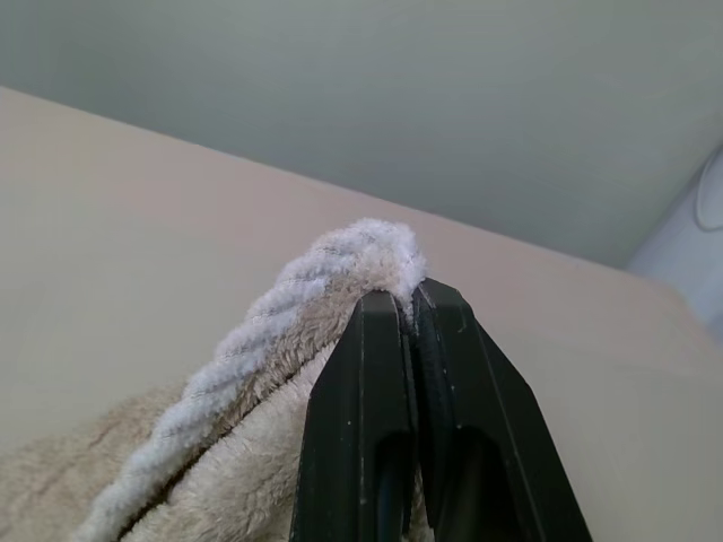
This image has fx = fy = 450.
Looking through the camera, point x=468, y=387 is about sixty-six millimetres away.
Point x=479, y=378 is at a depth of sixty-seven millimetres.
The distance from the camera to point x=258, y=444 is eighty-eight millimetres.
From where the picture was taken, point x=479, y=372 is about sixty-eight millimetres away.
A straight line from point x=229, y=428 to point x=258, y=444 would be eight millimetres long.
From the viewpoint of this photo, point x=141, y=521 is eighty-two millimetres away.
